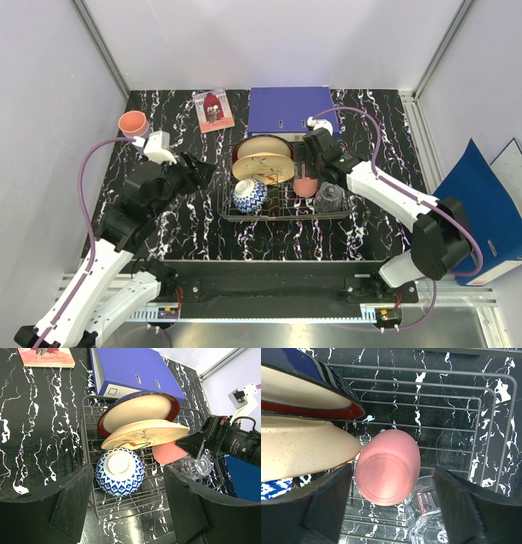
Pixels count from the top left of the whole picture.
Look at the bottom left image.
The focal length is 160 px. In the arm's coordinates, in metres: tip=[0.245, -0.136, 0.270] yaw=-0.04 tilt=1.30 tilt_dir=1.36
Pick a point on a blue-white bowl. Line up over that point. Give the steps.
Blue-white bowl: pixel (119, 471)
Spot straight below the gripper: (71, 492)
Error right in the image ≈ 0.071 m
Error up in the image ≈ 0.039 m
Image right, in the arm's axes = (cos(yaw), sin(yaw)) = (cos(-0.04), sin(-0.04)) = (0.999, -0.040)
Image up, in the arm's axes = (-sin(yaw), cos(yaw)) = (0.040, 0.999)
Move = error right × image right + error up × image up = 0.071 × (0.999, -0.040) + 0.039 × (0.040, 0.999) = (0.072, 0.036) m
Target = tip + move = (0.245, -0.136) + (0.072, 0.036) = (0.317, -0.100) m
Distance to move = √(0.072² + 0.036²) = 0.080 m
Lined up already (within 0.02 m)? 0.080 ≥ 0.02, so no
